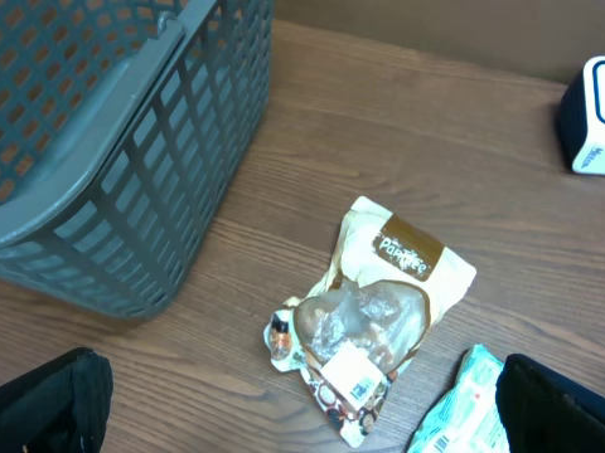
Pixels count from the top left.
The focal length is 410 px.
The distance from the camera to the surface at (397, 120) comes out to 56.7 cm.
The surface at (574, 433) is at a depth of 7.0 cm.
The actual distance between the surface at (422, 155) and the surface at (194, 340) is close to 36.1 cm.
